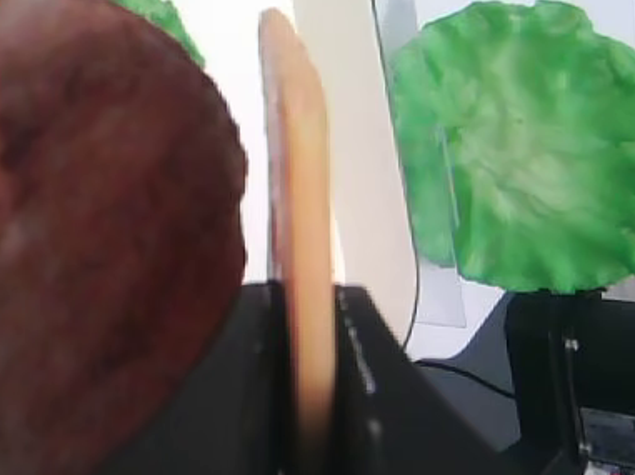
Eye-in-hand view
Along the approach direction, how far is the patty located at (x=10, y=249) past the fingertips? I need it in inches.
0.3 inches in the pointing direction.
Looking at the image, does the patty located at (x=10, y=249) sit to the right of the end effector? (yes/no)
no
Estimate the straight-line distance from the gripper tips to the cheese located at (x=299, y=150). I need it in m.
Something like 0.037 metres.
